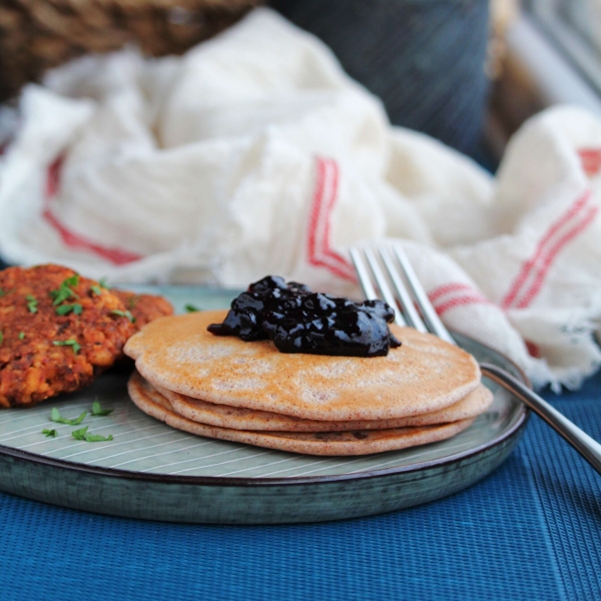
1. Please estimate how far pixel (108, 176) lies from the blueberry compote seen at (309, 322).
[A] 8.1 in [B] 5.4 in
A
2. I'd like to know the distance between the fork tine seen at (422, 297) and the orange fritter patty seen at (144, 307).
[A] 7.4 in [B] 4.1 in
B
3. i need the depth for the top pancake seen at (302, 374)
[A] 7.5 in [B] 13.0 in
B
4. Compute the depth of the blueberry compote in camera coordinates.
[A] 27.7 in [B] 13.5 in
B
